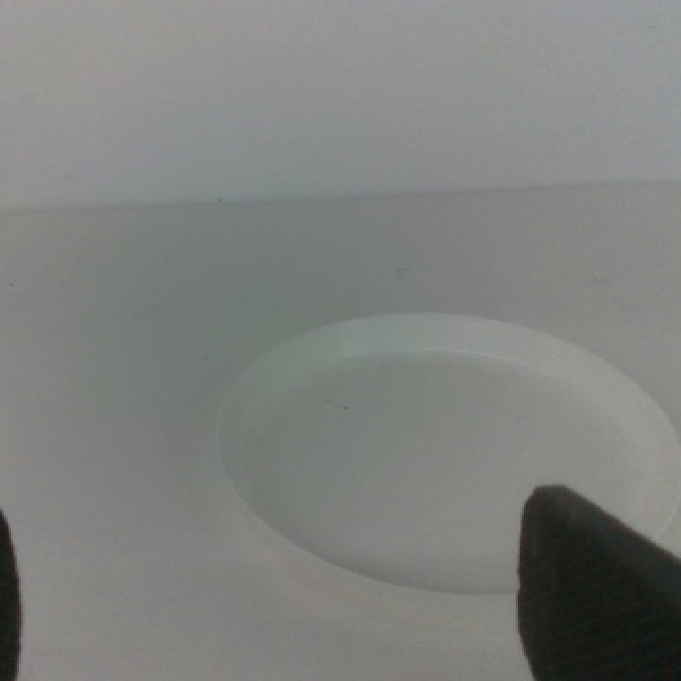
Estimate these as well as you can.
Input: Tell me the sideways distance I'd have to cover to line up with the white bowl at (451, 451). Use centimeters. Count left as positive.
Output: -8.7
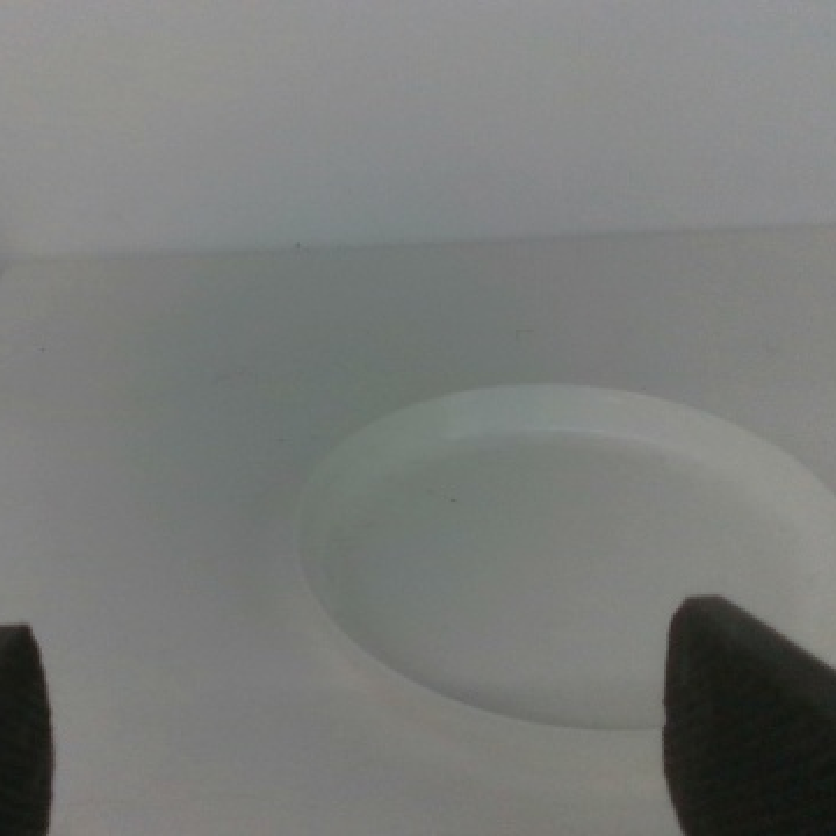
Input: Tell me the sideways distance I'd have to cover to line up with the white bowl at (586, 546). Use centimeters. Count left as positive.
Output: -8.9
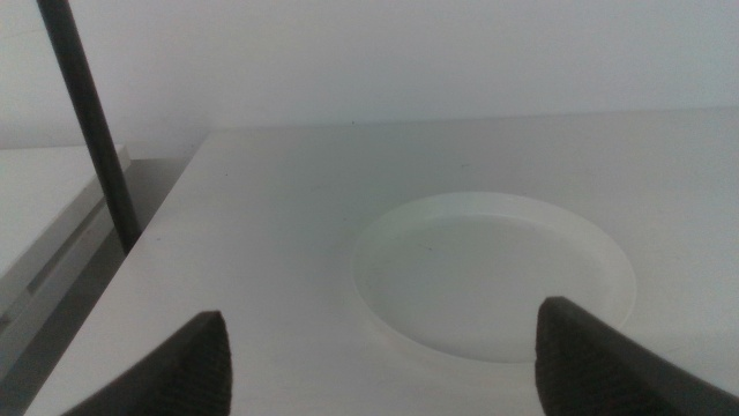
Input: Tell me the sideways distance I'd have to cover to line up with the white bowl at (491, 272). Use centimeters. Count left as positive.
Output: -8.5
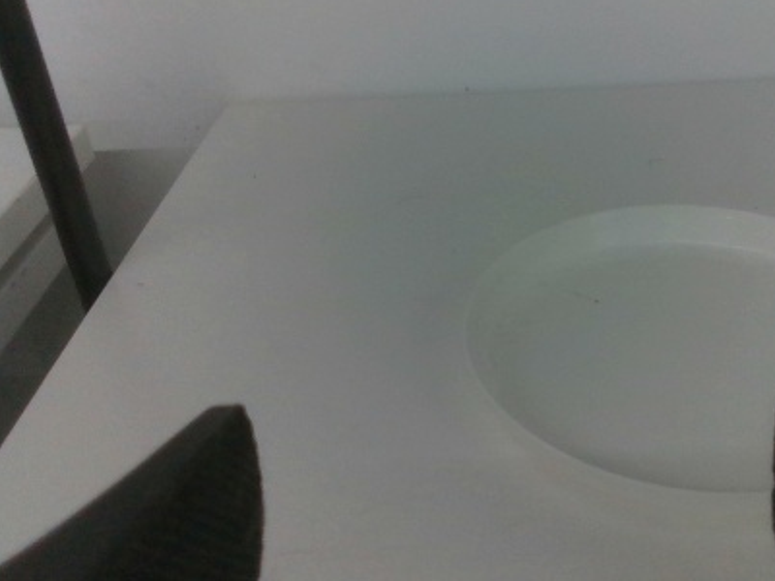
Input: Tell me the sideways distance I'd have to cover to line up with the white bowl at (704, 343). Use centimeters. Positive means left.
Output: -8.7
